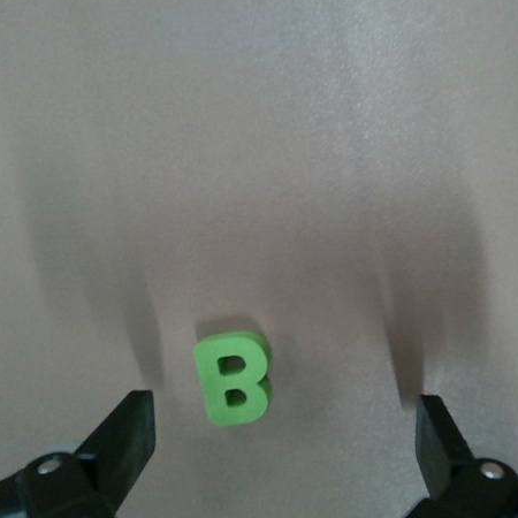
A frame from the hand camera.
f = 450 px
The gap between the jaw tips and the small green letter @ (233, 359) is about 3.0 centimetres.
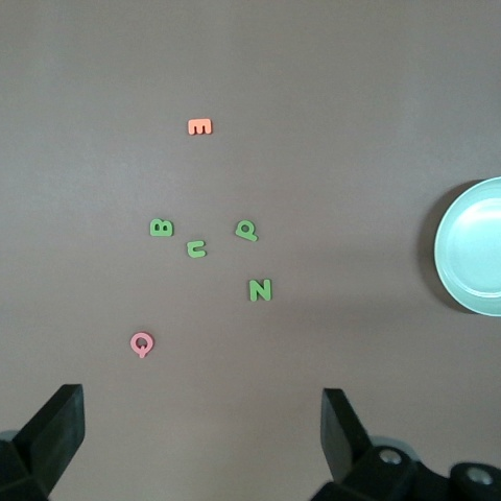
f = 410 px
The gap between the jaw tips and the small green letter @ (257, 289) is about 43.6 centimetres.
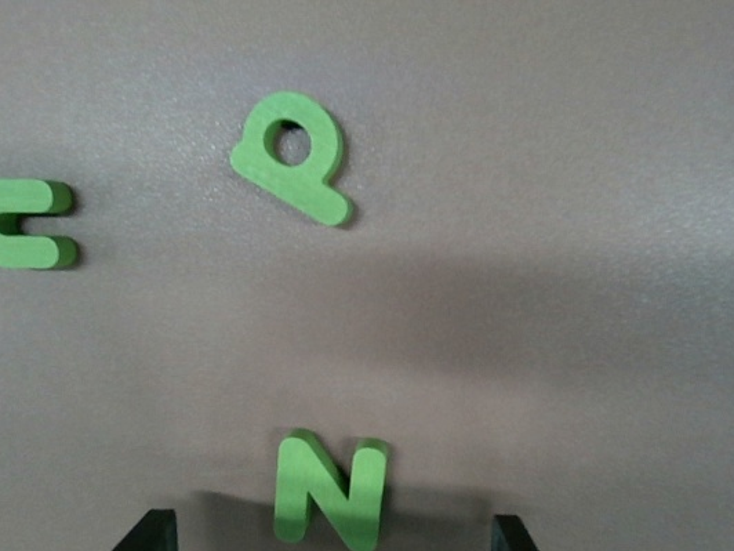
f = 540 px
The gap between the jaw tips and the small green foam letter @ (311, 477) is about 3.0 centimetres.
